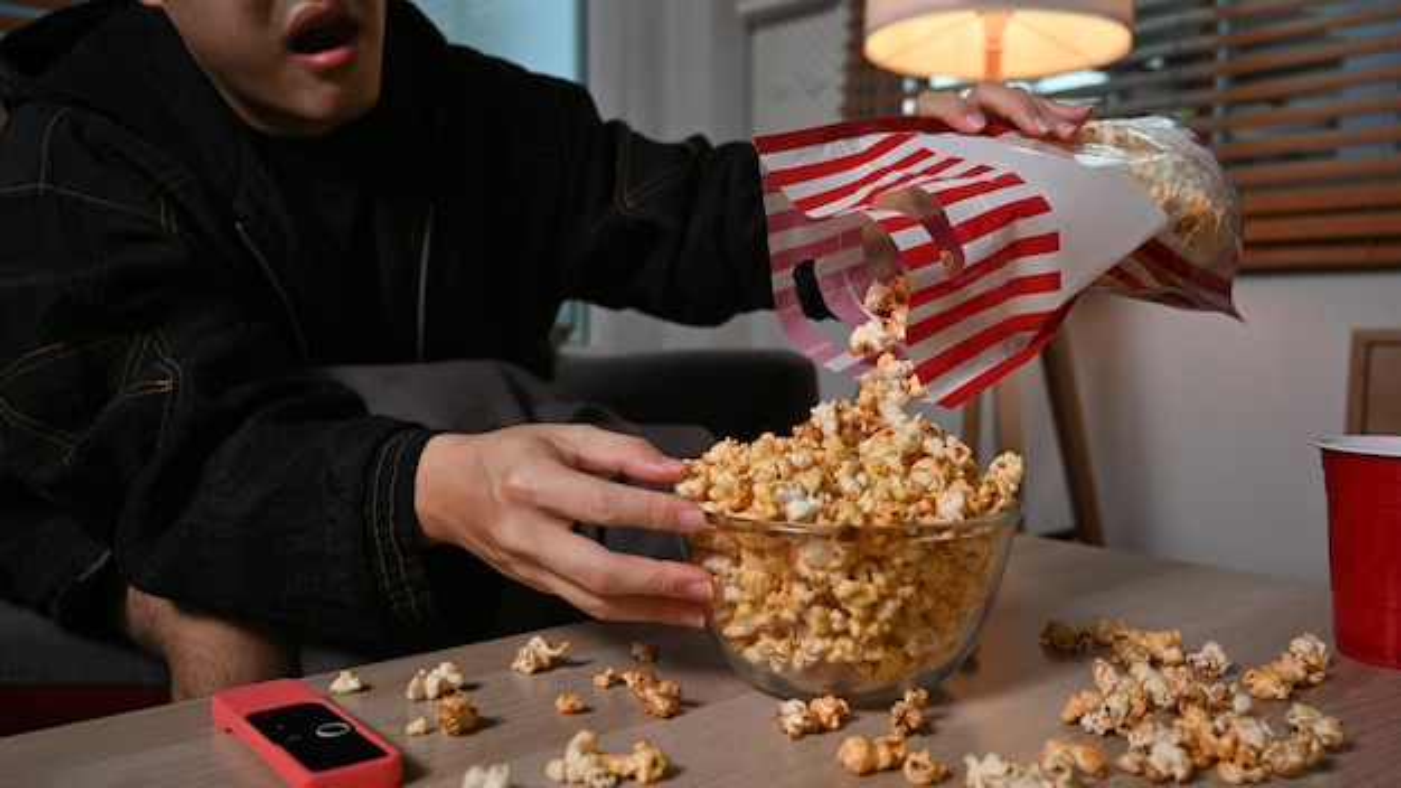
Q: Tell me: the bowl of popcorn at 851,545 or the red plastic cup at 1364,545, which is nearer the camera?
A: The bowl of popcorn
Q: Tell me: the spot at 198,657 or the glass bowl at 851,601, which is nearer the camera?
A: The glass bowl at 851,601
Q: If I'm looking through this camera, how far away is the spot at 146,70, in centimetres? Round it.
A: 127 cm
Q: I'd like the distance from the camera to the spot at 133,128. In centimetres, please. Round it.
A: 123 cm
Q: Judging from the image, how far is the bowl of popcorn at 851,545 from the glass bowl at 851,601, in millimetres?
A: 28 mm
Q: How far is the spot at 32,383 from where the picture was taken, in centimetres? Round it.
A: 110 cm
